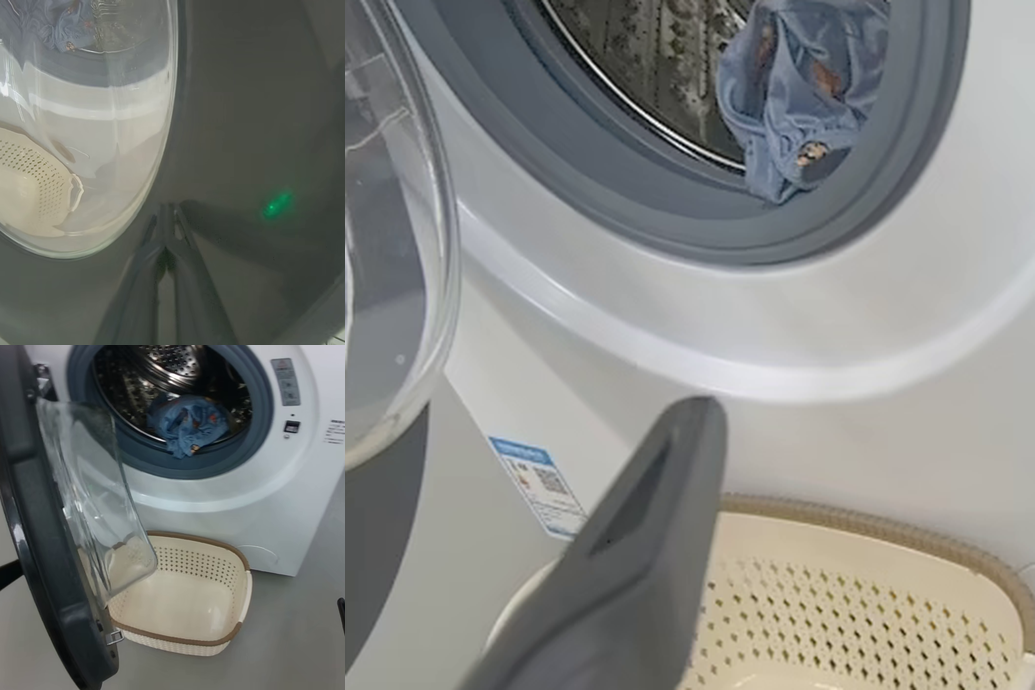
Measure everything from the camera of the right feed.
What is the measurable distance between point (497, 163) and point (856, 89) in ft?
0.70

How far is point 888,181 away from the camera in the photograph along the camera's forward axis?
16.65 inches

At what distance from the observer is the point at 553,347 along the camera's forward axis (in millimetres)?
639

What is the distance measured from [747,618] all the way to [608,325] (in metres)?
0.22

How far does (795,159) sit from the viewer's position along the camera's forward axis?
1.668 ft

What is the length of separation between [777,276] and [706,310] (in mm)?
62

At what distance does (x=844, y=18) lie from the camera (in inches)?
19.73

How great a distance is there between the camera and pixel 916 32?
0.37 metres

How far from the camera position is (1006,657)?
51.7 centimetres

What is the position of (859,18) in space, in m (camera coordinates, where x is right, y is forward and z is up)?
(0.088, 0.504, 0.174)

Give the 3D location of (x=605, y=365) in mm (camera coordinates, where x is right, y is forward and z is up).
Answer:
(-52, 618, -13)

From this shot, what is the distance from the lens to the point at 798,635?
2.079 feet

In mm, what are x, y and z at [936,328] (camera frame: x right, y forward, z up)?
(117, 456, 8)

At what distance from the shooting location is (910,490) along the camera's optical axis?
0.52 m

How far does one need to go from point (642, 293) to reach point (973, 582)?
0.25 metres

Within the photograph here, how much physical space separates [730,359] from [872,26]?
0.666 ft

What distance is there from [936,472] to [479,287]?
1.036 ft

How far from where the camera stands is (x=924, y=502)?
0.52 metres

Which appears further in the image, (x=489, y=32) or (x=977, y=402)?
(x=489, y=32)
